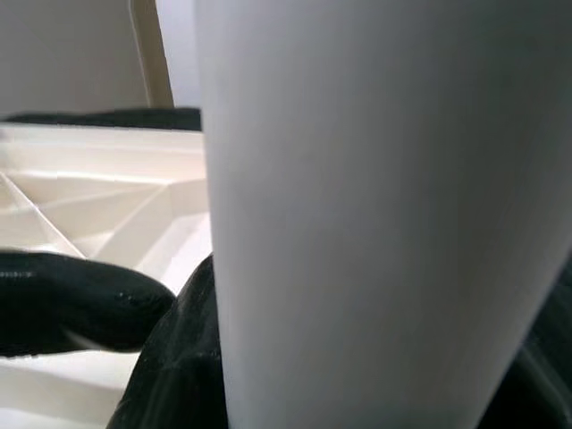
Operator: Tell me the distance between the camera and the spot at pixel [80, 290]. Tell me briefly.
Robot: 7.9 cm, roughly.
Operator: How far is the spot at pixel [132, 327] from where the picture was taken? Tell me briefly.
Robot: About 8.4 cm from the camera.
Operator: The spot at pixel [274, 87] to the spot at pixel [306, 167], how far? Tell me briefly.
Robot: Best guess: 1.0 cm.
